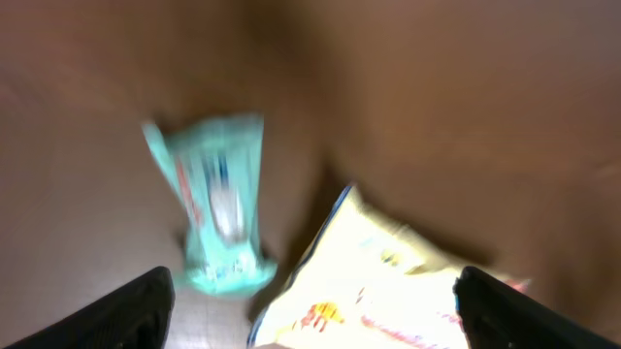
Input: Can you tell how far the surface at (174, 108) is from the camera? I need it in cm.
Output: roughly 23.1 cm
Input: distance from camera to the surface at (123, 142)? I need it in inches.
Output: roughly 8.6 in
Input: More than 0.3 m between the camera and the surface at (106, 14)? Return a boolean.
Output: false
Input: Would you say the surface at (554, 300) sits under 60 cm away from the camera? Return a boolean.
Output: true
